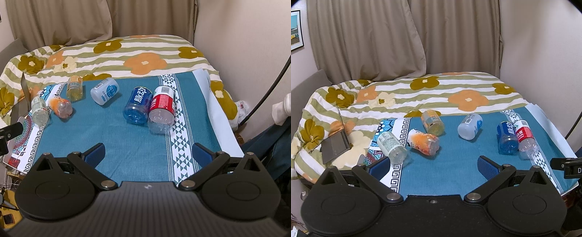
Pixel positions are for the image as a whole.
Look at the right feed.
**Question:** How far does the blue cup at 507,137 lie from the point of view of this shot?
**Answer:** Approx. 342 mm.

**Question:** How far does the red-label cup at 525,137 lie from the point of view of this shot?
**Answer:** Approx. 334 mm.

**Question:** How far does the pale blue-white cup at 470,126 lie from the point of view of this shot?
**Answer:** Approx. 395 mm.

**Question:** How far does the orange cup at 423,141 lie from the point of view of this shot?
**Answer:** Approx. 367 mm.

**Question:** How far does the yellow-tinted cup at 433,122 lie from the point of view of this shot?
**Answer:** Approx. 421 mm.

